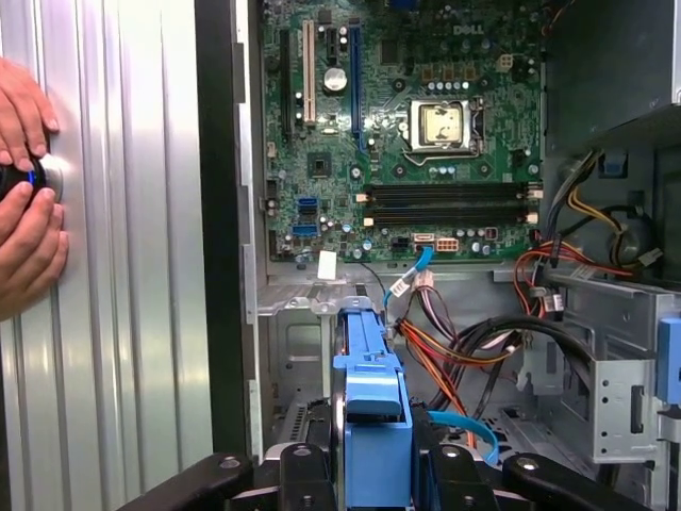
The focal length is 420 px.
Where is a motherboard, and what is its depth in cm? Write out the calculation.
Pixel: (402, 103)
Endpoints: (265, 130), (541, 130)
Size in the image = 541 − 265 = 276 px
True size ≈ 24.6 cm
Distance = focal length × true size / size in the image = 420 × 24.6 / 276 = 37.4 cm
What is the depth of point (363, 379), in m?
0.135
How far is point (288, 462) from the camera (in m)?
0.104
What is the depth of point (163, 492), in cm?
9.2
